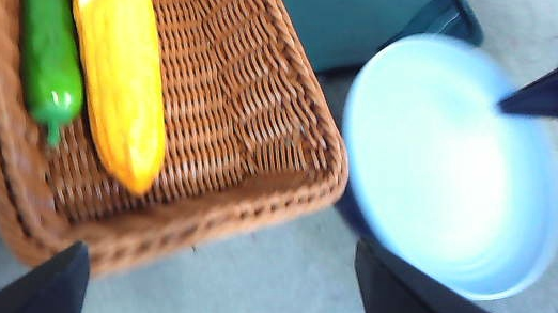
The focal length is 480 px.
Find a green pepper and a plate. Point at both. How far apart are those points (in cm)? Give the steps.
Green pepper: pixel (48, 18), depth ≈ 28.2 cm
Plate: pixel (440, 168), depth ≈ 41.2 cm
Difference in the image plane ≈ 30.0 cm
Depth difference = 41.2 − 28.2 = 13.0 cm
Distance = √(difference in the image plane² + depth difference²) = √(30.0² + 13.0²) = 32.7 cm
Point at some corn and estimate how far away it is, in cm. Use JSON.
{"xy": [120, 72], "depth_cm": 27.4}
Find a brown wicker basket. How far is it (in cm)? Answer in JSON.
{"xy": [237, 94], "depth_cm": 34.2}
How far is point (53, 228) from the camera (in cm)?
23.1
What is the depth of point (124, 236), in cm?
22.9
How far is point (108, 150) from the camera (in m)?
0.269
